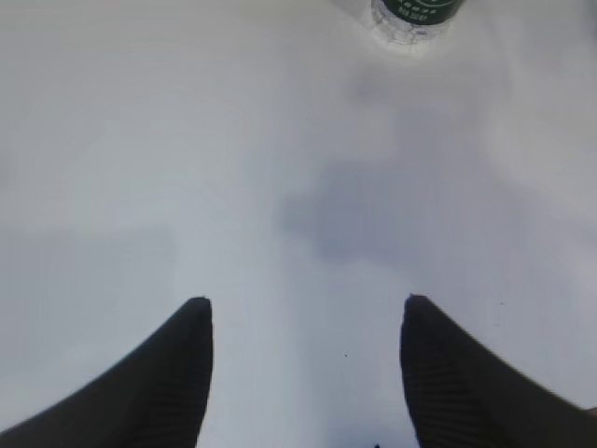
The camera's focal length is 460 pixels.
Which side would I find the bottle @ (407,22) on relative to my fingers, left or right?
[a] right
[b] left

[a]

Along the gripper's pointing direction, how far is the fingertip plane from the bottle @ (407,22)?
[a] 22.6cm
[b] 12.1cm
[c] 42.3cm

[a]

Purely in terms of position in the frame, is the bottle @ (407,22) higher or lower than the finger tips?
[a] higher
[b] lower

[a]

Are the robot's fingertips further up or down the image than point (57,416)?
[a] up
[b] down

[a]

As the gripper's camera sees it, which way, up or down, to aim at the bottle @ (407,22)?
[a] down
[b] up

[b]

